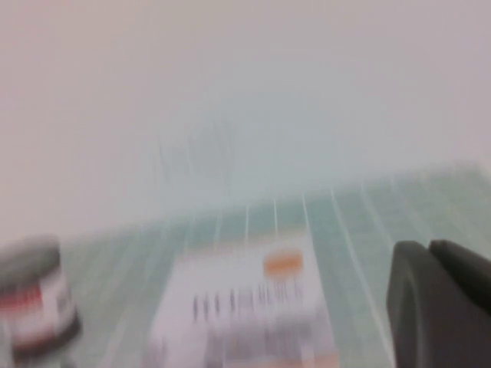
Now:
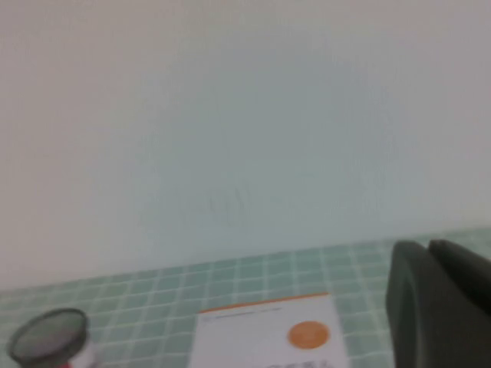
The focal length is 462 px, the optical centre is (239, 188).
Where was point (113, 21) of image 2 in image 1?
out of view
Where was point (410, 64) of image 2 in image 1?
out of view
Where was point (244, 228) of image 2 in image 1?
[225, 177]
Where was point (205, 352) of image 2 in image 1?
[181, 280]
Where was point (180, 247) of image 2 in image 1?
[161, 200]
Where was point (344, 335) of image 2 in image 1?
[322, 259]
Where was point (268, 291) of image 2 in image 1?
[248, 233]
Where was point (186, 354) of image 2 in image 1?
[163, 287]
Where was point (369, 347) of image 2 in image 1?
[345, 267]
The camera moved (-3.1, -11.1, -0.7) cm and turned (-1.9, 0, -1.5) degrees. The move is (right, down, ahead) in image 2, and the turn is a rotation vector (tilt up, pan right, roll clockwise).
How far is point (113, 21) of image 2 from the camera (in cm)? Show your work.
Same point in image 1: out of view, so can't triangulate
Depth by eye ≈ 65.9 cm
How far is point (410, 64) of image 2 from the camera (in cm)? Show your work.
Same point in image 1: out of view, so can't triangulate
Depth by eye ≈ 65.6 cm
